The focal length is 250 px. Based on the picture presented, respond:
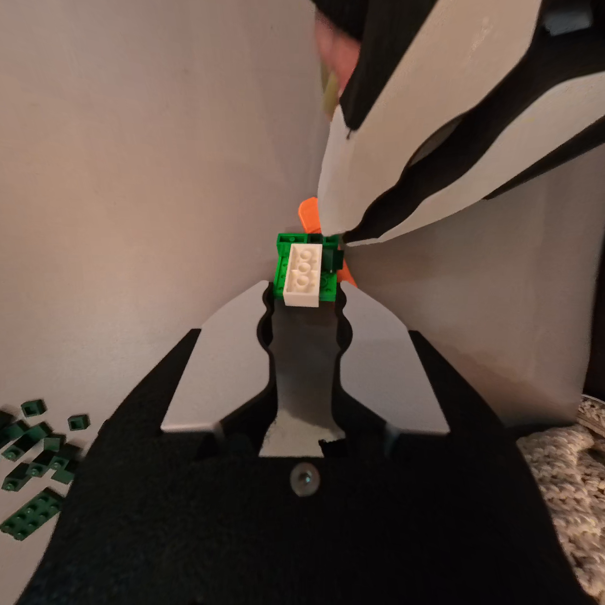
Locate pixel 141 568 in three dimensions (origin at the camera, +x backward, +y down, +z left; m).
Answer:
(-0.039, 0.041, 0.025)

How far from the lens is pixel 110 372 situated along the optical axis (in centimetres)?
14.4

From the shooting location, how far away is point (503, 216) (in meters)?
0.171

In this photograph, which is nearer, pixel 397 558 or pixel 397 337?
pixel 397 558

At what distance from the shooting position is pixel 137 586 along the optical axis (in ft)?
0.123

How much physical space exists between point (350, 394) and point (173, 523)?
0.046 m

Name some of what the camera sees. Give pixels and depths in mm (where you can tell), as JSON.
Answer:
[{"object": "pale table", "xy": [131, 196], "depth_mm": 129}, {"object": "bright green plate", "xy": [281, 275]}, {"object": "small lego build", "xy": [306, 273], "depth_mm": 119}]

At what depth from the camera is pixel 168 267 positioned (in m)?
0.139

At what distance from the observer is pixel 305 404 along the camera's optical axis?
172 millimetres

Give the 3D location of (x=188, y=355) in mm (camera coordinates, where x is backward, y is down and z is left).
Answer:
(-82, 17, 37)

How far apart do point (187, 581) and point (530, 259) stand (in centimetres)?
24.3

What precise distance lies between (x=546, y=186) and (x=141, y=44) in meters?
0.251

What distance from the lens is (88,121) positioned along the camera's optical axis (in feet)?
0.391

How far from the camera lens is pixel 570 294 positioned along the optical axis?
196 millimetres

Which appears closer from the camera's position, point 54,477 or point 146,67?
point 146,67

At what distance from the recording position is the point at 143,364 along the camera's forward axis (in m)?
0.146

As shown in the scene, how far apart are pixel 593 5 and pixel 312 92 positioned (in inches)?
4.13

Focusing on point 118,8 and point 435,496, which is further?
point 118,8
